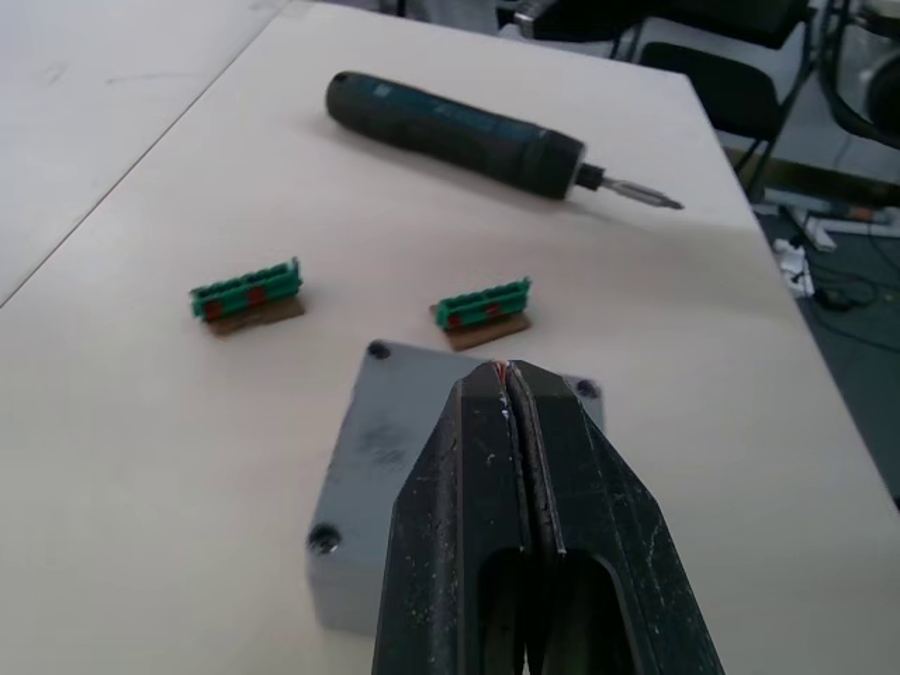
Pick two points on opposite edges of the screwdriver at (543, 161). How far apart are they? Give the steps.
Physical span ≈ 22.1 cm
Edge pixels: (328, 90), (680, 207)
Span in the image = √((680 − 328)² + (207 − 90)²) = 371 px
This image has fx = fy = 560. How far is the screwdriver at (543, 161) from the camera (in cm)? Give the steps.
Distance = focal length × physical span ÷ span in the image = 560 × 22.1 ÷ 371 = 33.4 cm
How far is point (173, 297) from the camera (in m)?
0.239
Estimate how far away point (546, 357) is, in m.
0.244
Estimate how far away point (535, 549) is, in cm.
6.0
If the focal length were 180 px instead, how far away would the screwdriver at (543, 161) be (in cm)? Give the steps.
Distance = focal length × physical span ÷ span in the image = 180 × 22.1 ÷ 371 = 10.7 cm
